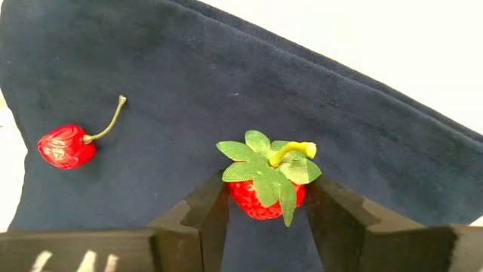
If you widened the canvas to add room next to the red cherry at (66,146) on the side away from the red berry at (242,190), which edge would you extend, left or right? left
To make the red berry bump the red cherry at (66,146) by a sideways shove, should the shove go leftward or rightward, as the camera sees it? leftward
